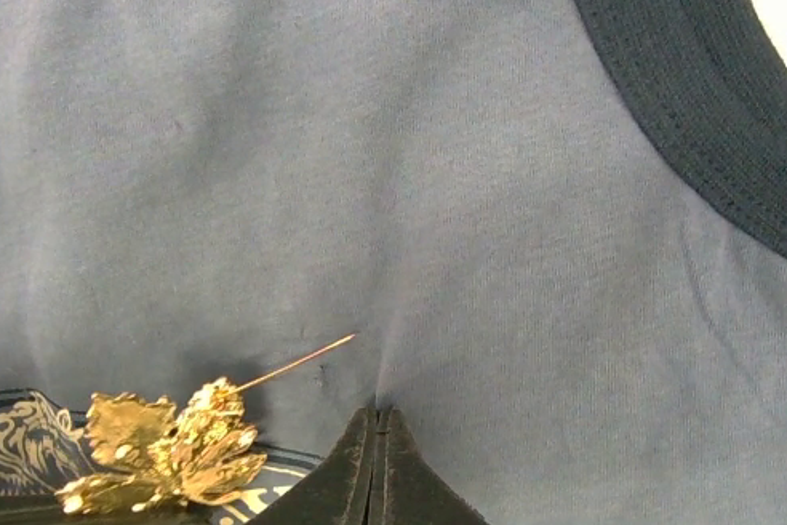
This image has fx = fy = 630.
[request] Is the gap between the gripper fingertips and the clothing at [530, 196] at most 8 cm, measured in a straight line? Reply YES or NO.
[reply] YES
[request] right or left: where does the brooch at [162, 453] have to go to get to the clothing at [530, 196]?
[reply] right
[request] Which direction in the image, down or up, should the brooch at [162, 453] be moved toward the clothing at [530, 196]?
[reply] up
